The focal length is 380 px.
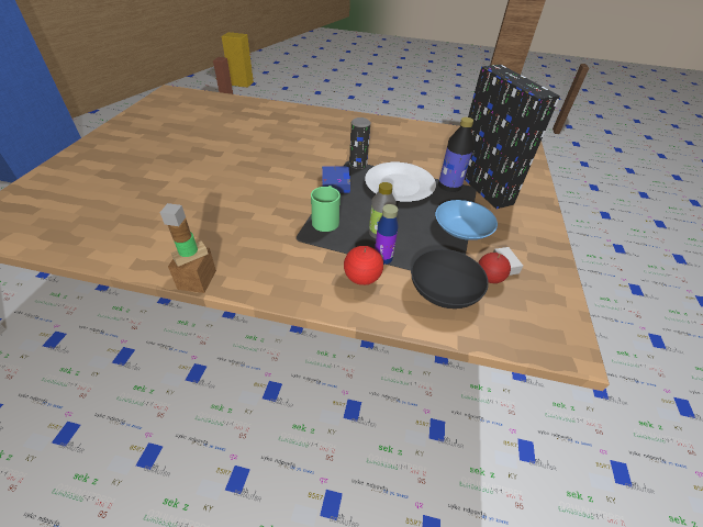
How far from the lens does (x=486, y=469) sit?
124.7 cm

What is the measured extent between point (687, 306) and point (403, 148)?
1604 mm

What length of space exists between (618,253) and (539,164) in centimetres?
120.8

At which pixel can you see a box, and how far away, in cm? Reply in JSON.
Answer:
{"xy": [336, 178], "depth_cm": 102.7}

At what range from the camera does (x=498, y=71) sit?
36.01 inches

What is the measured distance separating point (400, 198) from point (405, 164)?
16.6 cm

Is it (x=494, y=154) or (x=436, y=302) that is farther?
(x=494, y=154)

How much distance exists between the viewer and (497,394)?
4.699ft

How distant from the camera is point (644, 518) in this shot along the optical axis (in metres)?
1.168

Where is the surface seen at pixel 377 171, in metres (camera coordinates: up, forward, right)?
(0.260, 1.090, 0.073)

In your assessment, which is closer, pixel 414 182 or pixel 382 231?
pixel 382 231

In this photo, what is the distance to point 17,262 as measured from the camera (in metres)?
0.818

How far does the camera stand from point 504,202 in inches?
39.61

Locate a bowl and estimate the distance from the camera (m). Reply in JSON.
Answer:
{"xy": [466, 220], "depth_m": 0.965}

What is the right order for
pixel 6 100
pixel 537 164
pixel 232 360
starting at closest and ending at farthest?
pixel 537 164
pixel 232 360
pixel 6 100

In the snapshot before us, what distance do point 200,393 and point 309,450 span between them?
0.446m

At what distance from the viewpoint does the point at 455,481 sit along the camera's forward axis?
47.93 inches

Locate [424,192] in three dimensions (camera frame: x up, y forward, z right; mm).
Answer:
(189, 1028, 195)

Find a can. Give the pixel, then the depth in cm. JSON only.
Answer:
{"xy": [359, 143], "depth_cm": 105.7}

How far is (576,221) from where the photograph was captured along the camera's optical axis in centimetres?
221.2

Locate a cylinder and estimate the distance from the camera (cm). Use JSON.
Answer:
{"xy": [180, 232], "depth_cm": 67.9}
